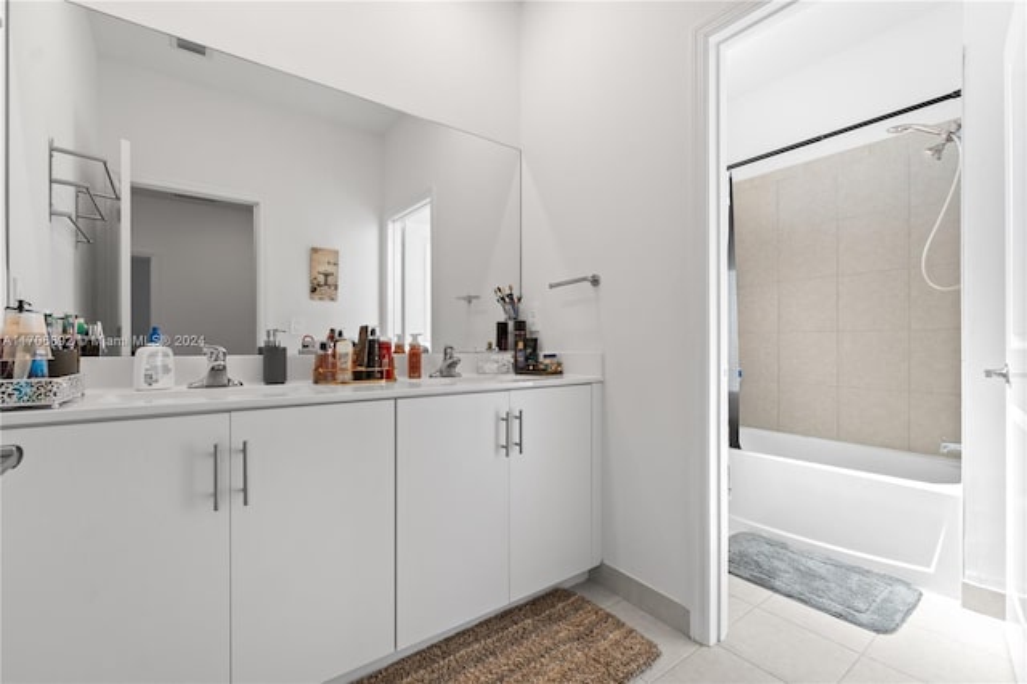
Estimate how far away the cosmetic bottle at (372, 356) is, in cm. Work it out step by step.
Edges: (373, 327), (373, 379)
Actual size ~ 20.0 cm
Size in pixels = 379 - 327 = 52 px
Focal length ~ 440 px
Distance = focal length * actual size / size in pixels = 440 * 20.0 / 52 = 169.2 cm
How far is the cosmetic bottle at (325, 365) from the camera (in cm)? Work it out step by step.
Edges: (324, 342), (324, 383)
Actual size ~ 14.9 cm
Size in pixels = 383 - 342 = 41 px
Distance = focal length * actual size / size in pixels = 440 * 14.9 / 41 = 159.9 cm
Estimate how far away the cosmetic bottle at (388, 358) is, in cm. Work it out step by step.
Edges: (385, 339), (389, 381)
Actual size ~ 16.5 cm
Size in pixels = sqrt((389 - 385)**2 + (381 - 339)**2) = 42 px
Distance = focal length * actual size / size in pixels = 440 * 16.5 / 42 = 172.9 cm
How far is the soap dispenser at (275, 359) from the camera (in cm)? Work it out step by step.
Edges: (272, 328), (276, 384)
Actual size ~ 19.5 cm
Size in pixels = sqrt((276 - 272)**2 + (384 - 328)**2) = 56 px
Distance = focal length * actual size / size in pixels = 440 * 19.5 / 56 = 153.2 cm
